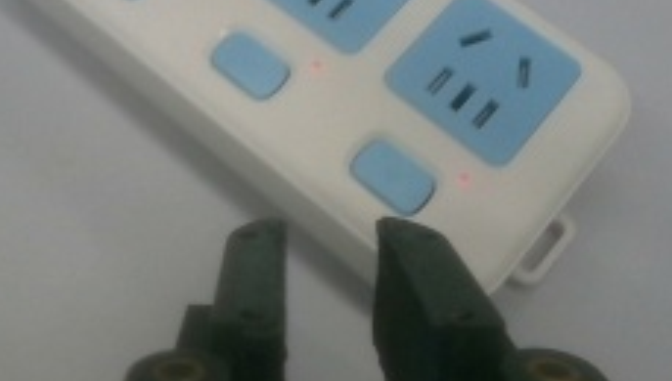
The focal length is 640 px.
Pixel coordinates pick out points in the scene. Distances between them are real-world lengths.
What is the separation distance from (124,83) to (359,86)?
7.1 cm

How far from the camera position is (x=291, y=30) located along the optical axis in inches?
5.94

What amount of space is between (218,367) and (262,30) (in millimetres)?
99

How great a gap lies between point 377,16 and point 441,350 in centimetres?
9.9

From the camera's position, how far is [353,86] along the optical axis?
0.147m

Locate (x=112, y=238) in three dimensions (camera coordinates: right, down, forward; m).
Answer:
(-0.058, 0.013, 0.161)

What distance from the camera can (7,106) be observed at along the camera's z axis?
0.559 ft

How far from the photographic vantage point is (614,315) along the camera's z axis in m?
0.165

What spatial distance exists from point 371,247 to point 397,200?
0.038 feet

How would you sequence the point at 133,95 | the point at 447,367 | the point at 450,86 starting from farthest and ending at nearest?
the point at 133,95 > the point at 450,86 > the point at 447,367

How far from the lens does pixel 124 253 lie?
0.160 metres

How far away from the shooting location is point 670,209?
6.93 inches

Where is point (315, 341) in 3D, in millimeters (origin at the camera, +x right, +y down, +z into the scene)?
(-5, 38, 157)

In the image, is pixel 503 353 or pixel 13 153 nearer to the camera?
pixel 503 353

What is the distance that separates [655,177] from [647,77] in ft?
0.098

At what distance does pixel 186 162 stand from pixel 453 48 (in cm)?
7.4

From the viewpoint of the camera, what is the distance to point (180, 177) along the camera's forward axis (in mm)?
168

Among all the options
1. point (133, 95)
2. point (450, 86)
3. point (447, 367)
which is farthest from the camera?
point (133, 95)

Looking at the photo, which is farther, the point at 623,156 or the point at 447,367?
the point at 623,156

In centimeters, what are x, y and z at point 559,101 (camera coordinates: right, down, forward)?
(4.9, -2.0, 14.9)

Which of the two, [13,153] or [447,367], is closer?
[447,367]

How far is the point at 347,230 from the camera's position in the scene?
137 mm

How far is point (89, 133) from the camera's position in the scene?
17.0 cm
